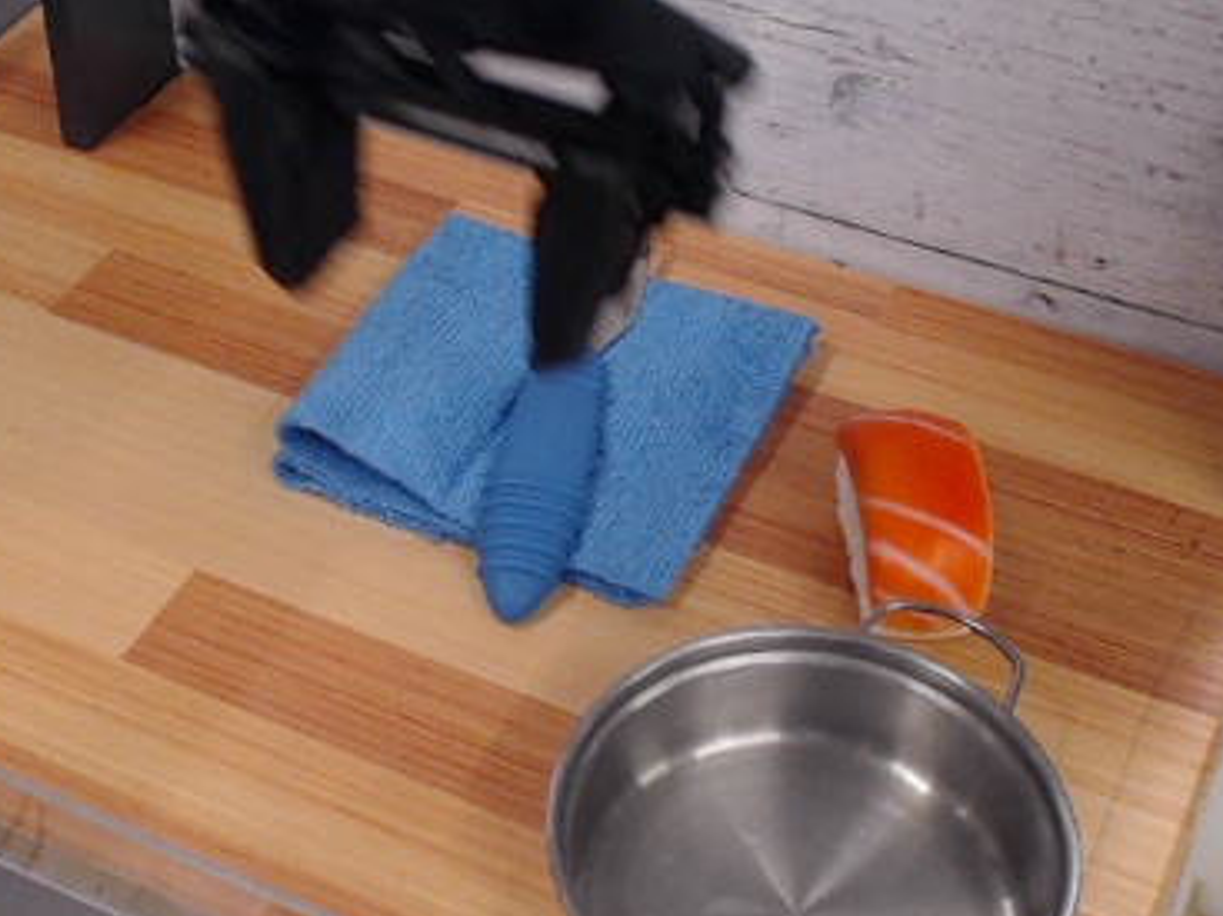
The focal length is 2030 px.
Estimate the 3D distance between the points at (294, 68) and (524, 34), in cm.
4.5
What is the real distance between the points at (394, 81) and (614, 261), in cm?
4.9
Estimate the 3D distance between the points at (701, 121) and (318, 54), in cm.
7.0
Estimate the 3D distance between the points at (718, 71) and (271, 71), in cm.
7.8
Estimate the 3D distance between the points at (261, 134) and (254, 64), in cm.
1.4
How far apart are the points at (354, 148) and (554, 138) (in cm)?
5.6
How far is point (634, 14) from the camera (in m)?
0.33
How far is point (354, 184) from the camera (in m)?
0.39
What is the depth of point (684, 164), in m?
0.33
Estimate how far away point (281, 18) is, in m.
0.34
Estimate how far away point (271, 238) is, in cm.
37.0
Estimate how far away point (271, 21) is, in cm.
34.7
